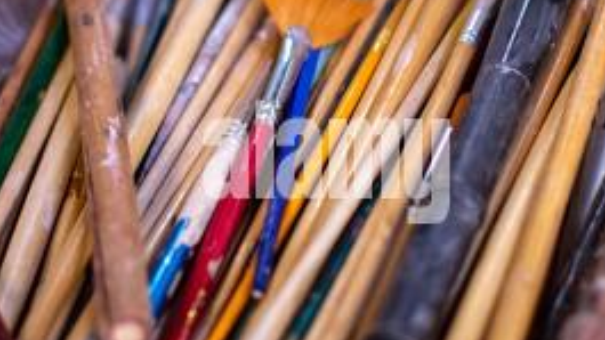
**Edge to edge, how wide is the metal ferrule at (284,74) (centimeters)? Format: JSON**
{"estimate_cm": 0.7}

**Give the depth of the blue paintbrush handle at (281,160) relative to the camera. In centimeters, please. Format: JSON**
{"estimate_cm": 45.0}

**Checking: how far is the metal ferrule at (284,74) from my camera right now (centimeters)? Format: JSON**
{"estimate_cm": 46.9}

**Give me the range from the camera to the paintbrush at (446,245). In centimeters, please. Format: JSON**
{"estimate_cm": 41.1}

